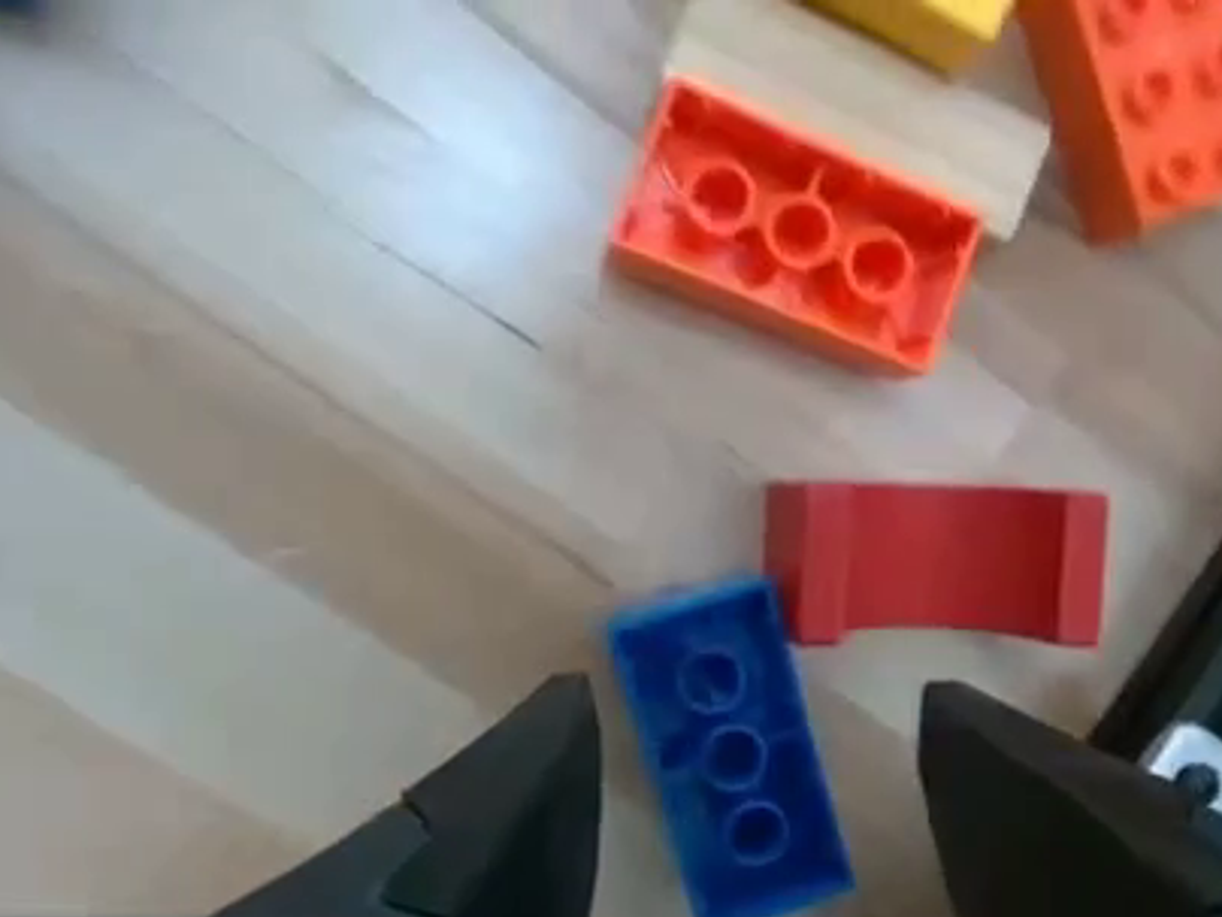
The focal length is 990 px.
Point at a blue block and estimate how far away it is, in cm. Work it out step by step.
Location: (733, 794)
Opposite edges: (682, 590), (778, 915)
Apparent span = sqrt((778 - 682)^2 + (915 - 590)^2) = 339 px
Physical span: about 6.8 cm
Distance from the camera = focal length * physical span / apparent span = 990 * 6.8 / 339 = 19.9 cm
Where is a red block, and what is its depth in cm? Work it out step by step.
Location: (936, 567)
Opposite edges: (763, 564), (1105, 564)
Apparent span = 1105 - 763 = 342 px
Physical span: about 6.6 cm
Distance from the camera = focal length * physical span / apparent span = 990 * 6.6 / 342 = 19.1 cm
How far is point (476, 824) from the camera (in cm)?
7.2
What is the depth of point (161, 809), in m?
0.198
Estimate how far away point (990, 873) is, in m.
0.087
